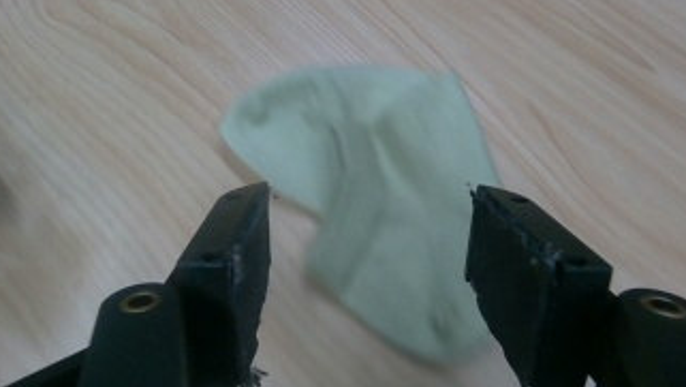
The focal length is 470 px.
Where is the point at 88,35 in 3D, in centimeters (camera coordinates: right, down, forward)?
(-12.0, -7.5, 21.5)

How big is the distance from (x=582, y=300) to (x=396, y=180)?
120mm

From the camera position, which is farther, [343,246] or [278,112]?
[278,112]

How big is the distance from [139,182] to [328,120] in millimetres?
82

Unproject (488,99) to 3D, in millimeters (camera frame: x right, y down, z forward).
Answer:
(64, -41, 208)

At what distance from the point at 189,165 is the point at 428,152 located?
9.9 centimetres

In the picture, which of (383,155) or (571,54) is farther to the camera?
(571,54)

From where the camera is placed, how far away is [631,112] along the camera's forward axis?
20.8 cm

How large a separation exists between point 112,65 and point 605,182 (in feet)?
0.723

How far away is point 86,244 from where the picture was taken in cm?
17.5

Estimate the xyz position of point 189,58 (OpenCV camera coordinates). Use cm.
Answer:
(-7.1, -6.2, 21.2)

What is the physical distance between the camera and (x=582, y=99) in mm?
209

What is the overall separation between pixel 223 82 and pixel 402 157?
0.284 ft

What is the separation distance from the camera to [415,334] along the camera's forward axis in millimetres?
165

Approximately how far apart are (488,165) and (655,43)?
10.8cm

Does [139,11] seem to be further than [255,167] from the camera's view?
Yes

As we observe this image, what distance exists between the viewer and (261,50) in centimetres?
21.5

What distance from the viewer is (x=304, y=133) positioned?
19.6 cm

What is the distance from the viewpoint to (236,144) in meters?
0.195

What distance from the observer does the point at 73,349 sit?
160 mm

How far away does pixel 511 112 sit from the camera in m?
0.205
